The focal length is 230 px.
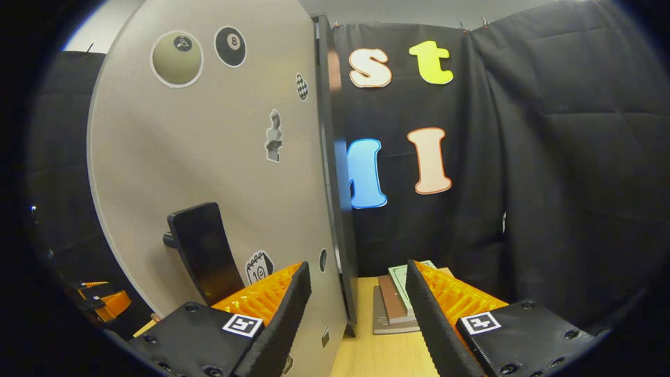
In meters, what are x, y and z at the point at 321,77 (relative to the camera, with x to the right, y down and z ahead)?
(-0.028, -0.221, 0.348)

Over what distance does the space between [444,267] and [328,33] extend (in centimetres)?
108.5

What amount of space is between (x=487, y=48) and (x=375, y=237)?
112.5cm

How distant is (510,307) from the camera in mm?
61

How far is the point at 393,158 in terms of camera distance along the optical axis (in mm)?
832

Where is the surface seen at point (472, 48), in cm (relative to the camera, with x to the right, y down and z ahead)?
(66.2, -78.0, 71.7)

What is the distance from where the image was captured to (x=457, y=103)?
798 millimetres

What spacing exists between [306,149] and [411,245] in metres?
0.745

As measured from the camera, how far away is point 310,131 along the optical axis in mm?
332

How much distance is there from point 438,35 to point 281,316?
128.3 cm

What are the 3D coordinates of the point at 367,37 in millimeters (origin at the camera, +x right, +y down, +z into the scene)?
(133, -798, 797)

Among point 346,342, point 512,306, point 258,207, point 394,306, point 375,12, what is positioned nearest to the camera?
point 512,306

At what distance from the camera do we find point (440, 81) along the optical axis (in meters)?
0.797

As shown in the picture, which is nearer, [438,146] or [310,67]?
[310,67]

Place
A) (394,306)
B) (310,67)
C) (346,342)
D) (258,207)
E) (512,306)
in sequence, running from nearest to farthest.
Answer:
(512,306), (258,207), (310,67), (346,342), (394,306)

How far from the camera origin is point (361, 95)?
2.648 ft

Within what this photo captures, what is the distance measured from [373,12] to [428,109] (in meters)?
0.727

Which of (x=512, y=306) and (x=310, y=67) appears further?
(x=310, y=67)

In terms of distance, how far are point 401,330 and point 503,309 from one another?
0.601 metres

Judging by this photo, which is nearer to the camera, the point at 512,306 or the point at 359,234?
the point at 512,306

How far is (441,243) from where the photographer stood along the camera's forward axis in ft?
2.860

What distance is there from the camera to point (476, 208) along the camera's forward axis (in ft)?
2.667

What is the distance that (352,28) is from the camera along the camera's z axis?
0.796 meters
